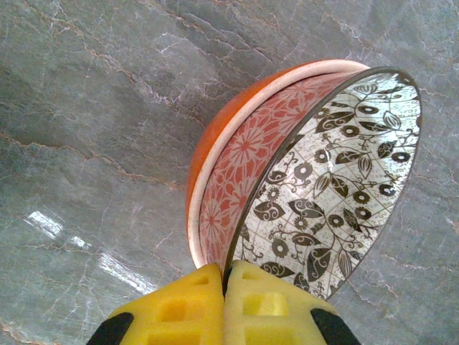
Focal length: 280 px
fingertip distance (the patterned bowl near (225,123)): 5.1 cm
